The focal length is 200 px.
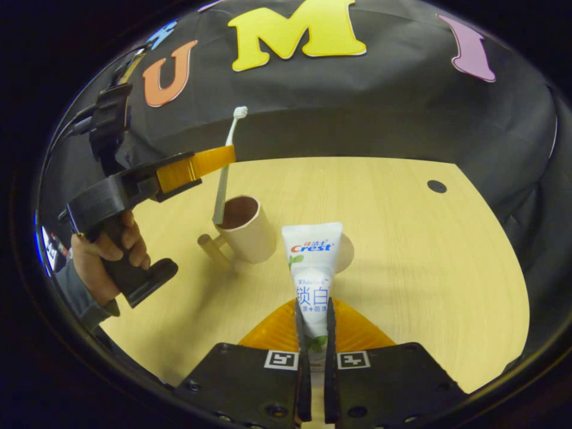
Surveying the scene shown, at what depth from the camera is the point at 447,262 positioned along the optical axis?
22.8cm

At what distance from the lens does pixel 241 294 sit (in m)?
0.290

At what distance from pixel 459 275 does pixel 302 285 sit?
0.949 ft

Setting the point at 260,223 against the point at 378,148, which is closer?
the point at 260,223

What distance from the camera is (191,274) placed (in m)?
0.339

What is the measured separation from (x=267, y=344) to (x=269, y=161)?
55.9 cm

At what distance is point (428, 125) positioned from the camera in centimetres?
33.0

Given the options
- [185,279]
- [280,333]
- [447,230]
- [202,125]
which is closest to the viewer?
[280,333]

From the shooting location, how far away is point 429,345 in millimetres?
145

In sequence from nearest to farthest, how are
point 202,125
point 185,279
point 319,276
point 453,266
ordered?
point 319,276 < point 453,266 < point 185,279 < point 202,125

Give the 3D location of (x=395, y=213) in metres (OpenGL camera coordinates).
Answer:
(0.220, 0.003, -0.338)

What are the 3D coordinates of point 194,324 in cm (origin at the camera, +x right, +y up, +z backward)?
(-17.4, -21.4, -25.7)

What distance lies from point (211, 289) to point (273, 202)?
0.817 ft

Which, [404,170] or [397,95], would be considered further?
[404,170]

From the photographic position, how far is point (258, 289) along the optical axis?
0.953 feet

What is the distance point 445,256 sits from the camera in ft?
0.775

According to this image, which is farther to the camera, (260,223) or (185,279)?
(185,279)

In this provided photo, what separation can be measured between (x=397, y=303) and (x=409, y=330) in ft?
0.175

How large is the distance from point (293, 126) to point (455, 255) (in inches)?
19.52

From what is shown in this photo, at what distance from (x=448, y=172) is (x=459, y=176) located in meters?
0.035

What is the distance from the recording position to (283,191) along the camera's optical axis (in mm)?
450

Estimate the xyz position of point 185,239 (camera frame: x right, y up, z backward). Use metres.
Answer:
(-0.253, -0.065, -0.421)

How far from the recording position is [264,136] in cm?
48.8
